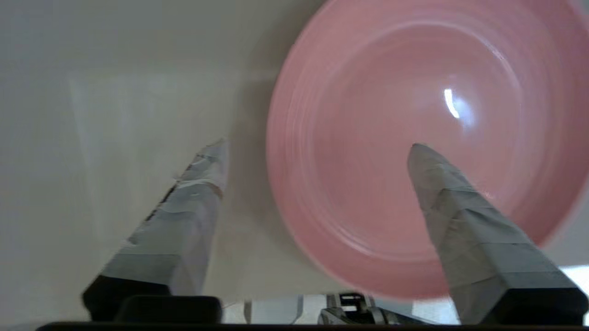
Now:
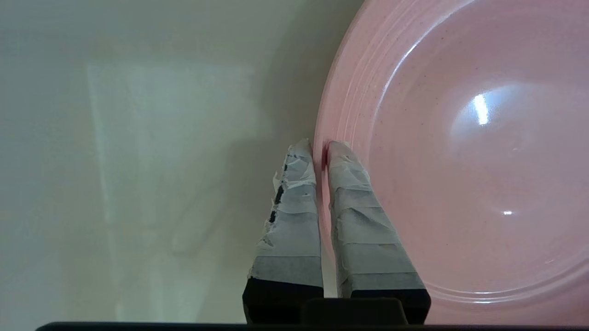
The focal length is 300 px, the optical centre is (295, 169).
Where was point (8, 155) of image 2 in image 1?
[46, 102]
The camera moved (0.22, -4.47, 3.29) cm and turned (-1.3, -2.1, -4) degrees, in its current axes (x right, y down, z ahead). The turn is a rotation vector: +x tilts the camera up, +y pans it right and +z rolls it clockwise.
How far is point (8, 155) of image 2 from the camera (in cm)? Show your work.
Same point in image 1: (46, 102)
Lens distortion: small
Without the rotation = (46, 102) rotated by (1.3, 2.1, 4) degrees = (68, 80)
Shift in y = 80 - 155 = -75 px
Pixels from centre = 80 - 169 = -89 px
Depth = (focal length * move down - pixels from centre * move ahead) / shift = (300 * (-4.47) - (-89) * 3.29) / (-75) = (-1341 - (-292.81)) / (-75) = -1048.19 / (-75) = 14.0 cm
